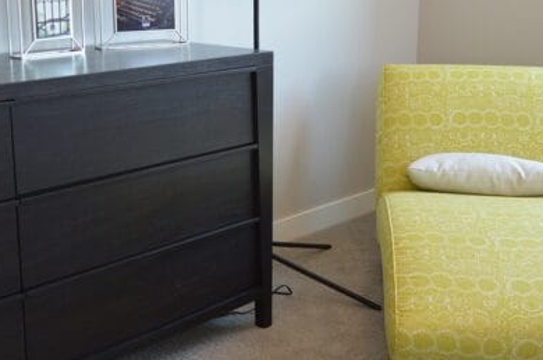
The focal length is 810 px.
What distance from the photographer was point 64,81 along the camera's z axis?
1.88 meters

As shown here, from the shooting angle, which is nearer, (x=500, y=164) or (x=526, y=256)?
(x=526, y=256)

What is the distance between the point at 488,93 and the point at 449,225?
2.46 feet

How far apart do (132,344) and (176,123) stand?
0.60 metres

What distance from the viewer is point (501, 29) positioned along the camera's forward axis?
3.51 m

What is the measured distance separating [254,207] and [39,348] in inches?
30.0

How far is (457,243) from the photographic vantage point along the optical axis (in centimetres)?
226

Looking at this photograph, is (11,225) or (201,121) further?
(201,121)

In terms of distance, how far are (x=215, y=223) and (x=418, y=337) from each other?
667 mm

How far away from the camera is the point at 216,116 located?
2264 millimetres

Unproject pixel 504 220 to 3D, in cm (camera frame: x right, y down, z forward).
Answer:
(69, 12, 241)

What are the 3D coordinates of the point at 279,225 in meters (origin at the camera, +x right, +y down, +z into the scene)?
(0.03, 0.18, 3.26)

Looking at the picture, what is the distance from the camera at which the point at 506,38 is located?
3510 millimetres

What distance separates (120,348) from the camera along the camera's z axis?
2.17m

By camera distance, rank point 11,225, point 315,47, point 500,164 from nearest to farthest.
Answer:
point 11,225 < point 500,164 < point 315,47

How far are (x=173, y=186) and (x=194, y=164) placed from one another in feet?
0.29

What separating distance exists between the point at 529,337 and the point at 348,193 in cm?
164

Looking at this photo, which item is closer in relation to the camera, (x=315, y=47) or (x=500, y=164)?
(x=500, y=164)

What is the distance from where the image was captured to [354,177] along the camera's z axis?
11.8 feet

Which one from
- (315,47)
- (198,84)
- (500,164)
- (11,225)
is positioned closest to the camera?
(11,225)

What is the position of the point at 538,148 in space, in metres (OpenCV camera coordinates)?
(0.94, -0.11, 2.84)

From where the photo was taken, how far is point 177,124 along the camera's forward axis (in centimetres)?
216

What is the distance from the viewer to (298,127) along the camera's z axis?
3264mm
